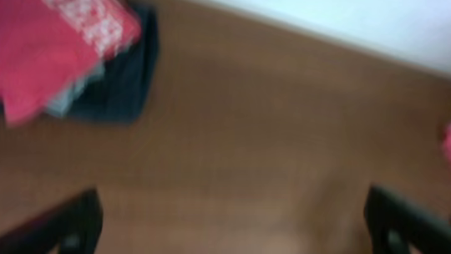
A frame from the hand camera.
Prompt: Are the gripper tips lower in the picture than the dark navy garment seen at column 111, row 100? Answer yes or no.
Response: Yes.

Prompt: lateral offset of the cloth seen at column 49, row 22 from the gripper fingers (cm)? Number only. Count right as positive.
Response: -25.0

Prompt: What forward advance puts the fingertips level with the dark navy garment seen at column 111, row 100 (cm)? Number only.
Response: 31.4

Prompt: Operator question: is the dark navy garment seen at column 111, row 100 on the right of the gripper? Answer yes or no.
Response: No.

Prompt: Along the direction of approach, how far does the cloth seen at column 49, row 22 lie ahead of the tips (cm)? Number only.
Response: 30.1

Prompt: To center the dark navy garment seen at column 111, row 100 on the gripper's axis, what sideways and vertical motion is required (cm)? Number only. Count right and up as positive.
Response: [-19.6, -11.0]

